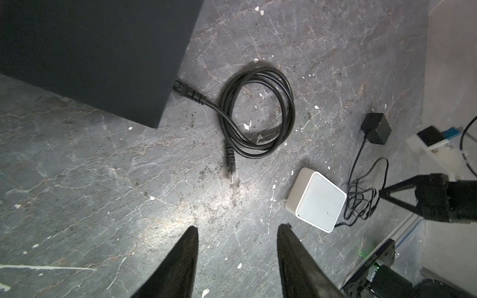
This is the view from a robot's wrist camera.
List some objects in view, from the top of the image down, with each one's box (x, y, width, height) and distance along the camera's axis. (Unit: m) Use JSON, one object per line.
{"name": "black flat panel", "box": [0, 0, 203, 128], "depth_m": 0.126}
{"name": "coiled black power cable", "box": [173, 66, 122, 107], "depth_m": 0.206}
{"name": "black power adapter", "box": [361, 113, 30, 32], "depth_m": 0.301}
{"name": "coiled black power cable", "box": [335, 131, 54, 96], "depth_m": 0.353}
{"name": "white square box", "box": [285, 168, 62, 65], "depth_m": 0.249}

